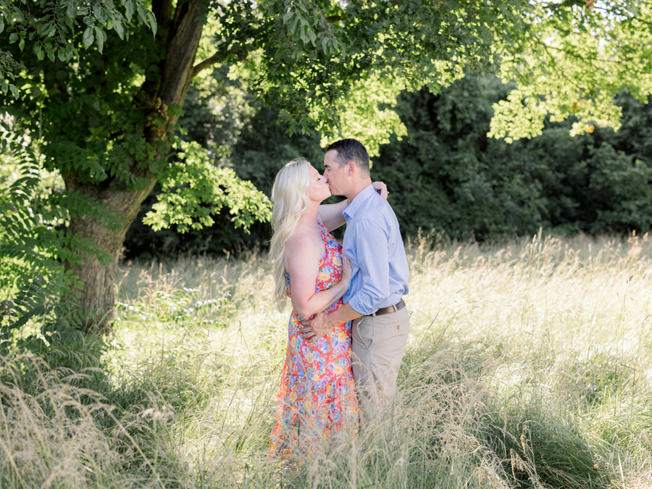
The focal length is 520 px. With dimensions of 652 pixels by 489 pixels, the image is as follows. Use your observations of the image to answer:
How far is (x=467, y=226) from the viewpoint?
16953 millimetres

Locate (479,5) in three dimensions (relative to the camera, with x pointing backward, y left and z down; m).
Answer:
(-5.65, -1.68, -2.62)

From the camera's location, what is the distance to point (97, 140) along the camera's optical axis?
573 centimetres

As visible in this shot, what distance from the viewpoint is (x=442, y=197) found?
17.2 m

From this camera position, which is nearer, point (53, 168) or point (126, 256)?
point (53, 168)

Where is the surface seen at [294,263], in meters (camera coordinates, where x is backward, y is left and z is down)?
(-3.04, 0.19, 0.11)

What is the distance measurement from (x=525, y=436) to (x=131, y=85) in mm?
5525

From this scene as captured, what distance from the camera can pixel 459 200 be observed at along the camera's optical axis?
55.8ft

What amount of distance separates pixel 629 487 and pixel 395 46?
4.28 m

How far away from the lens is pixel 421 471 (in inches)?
117

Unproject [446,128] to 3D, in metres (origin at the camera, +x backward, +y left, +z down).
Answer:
(-16.83, -3.94, -3.78)

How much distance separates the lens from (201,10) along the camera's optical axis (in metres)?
5.27

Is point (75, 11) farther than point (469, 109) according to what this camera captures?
No

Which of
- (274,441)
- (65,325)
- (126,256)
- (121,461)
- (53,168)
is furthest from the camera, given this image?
(126,256)

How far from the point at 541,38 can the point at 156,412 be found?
7.75 meters

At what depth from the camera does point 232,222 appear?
15.2 metres

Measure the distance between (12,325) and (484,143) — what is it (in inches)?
659

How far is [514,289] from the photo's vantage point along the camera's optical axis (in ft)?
22.0

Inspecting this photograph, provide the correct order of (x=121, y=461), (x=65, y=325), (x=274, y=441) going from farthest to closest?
1. (x=65, y=325)
2. (x=274, y=441)
3. (x=121, y=461)

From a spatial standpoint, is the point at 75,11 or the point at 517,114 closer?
the point at 75,11

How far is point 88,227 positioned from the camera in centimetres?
625

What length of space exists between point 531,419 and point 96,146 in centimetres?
498

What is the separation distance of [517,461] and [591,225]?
17384 millimetres
